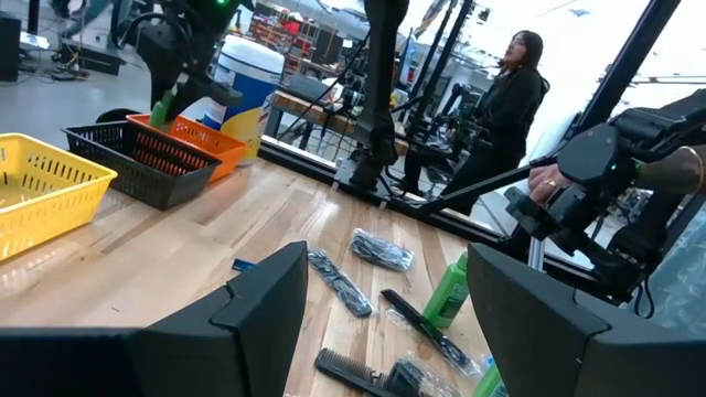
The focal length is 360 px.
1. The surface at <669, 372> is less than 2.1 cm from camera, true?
No.
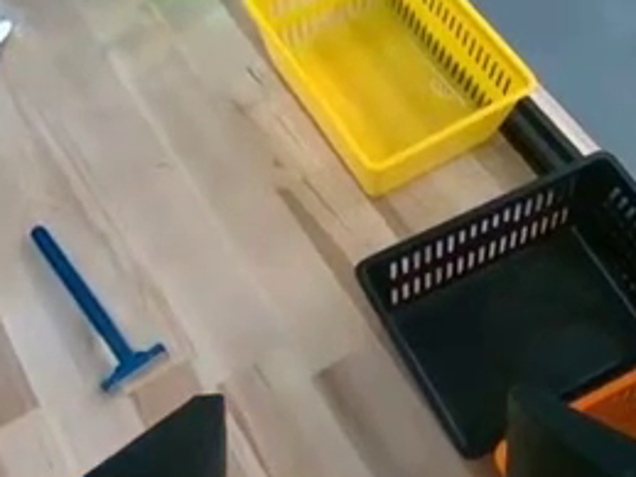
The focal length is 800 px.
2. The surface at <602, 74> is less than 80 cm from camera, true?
No.
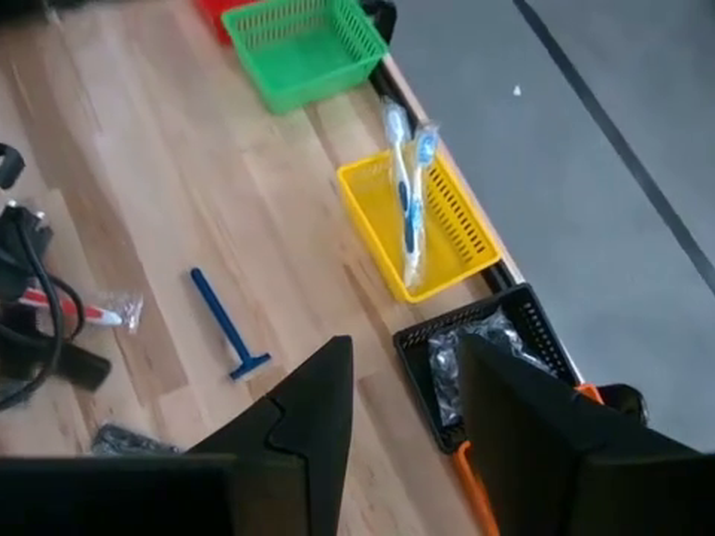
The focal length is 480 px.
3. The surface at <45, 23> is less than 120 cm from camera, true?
Yes.
